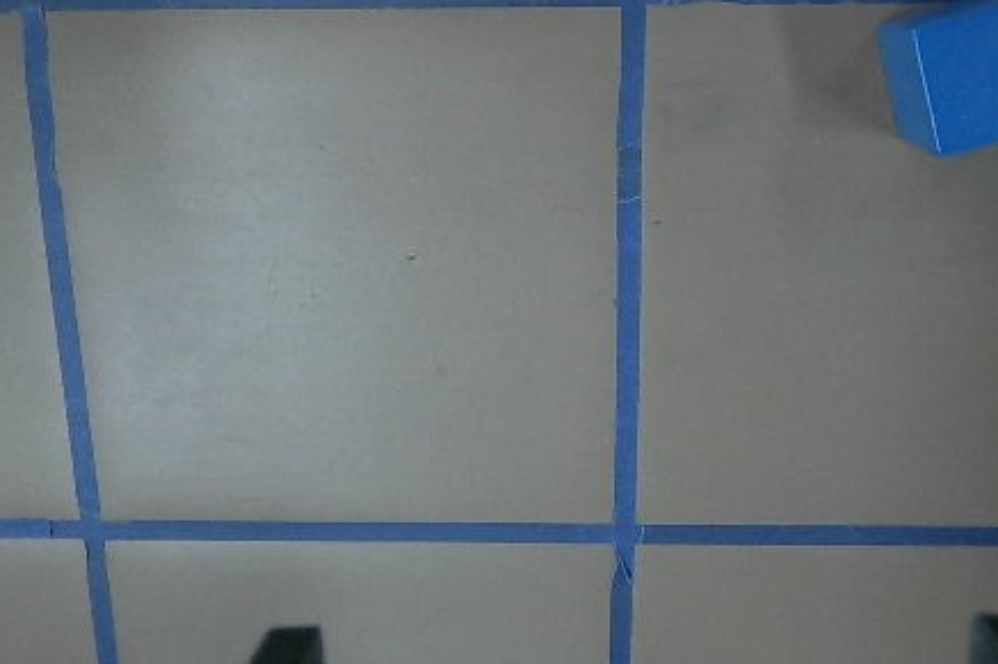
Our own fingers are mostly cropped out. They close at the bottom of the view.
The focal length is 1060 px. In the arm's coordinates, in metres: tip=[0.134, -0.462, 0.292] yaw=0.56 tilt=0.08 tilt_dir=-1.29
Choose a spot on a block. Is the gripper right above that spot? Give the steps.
Block: at (976, 78)
Spot straight below the gripper: (609, 277)
Error right in the picture ~ 0.131 m
Error up in the picture ~ 0.082 m
Picture right, in the arm's axes = (cos(yaw), sin(yaw)) = (cos(0.56), sin(0.56)) = (0.847, 0.531)
Picture up, in the arm's axes = (-sin(yaw), cos(yaw)) = (-0.531, 0.847)
Move = error right * picture right + error up * picture up = 0.131 * (0.847, 0.531) + 0.082 * (-0.531, 0.847) = (0.067, 0.139) m
Goal = tip + move = (0.134, -0.462) + (0.067, 0.139) = (0.201, -0.323) m
Length of the move = sqrt(0.067**2 + 0.139**2) = 0.154 m
Lined up (within 0.02 m)? 0.154 >= 0.02, so no
